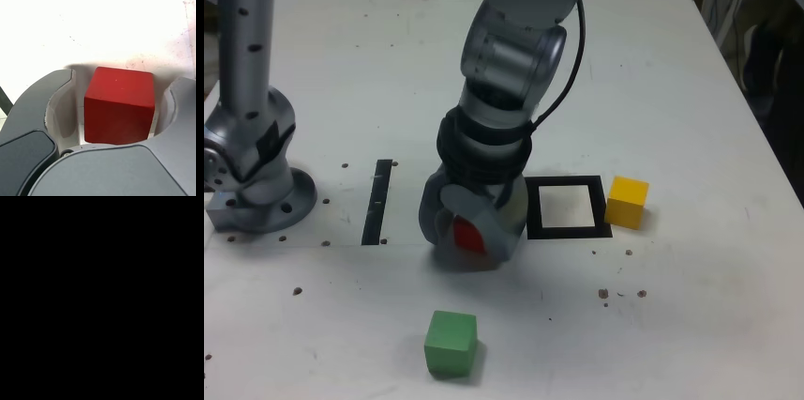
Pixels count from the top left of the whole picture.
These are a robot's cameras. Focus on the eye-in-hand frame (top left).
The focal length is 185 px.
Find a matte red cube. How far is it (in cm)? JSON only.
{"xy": [119, 104], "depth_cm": 10.5}
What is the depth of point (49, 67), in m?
0.153
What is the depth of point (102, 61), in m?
0.136
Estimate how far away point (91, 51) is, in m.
0.134
